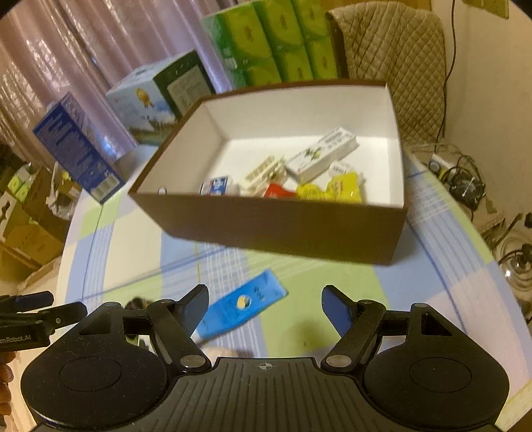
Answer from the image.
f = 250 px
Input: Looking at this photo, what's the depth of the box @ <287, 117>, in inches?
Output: That's 16.3 inches.
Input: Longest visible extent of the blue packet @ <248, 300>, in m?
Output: It's 0.121 metres long.
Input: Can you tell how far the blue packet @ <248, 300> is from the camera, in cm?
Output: Approximately 29.8 centimetres.
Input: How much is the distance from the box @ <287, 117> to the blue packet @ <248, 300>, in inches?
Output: 12.4 inches
